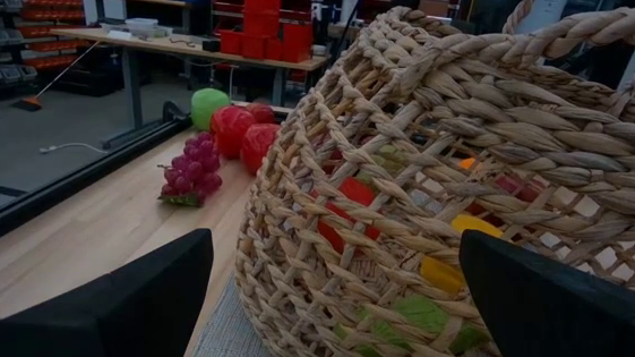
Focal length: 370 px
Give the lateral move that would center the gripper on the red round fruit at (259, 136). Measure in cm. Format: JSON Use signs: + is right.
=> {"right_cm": -8.4}
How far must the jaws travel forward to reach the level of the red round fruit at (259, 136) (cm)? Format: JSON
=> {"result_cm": 42.8}
